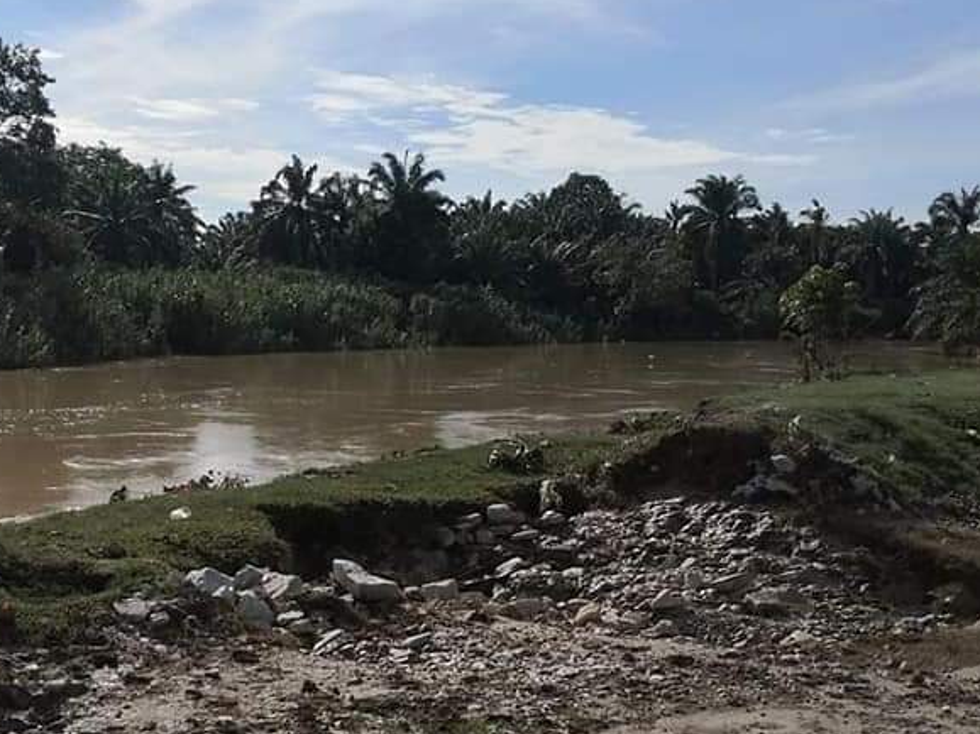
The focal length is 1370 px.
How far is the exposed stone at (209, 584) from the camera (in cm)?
742.2
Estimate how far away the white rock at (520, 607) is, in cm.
832.0
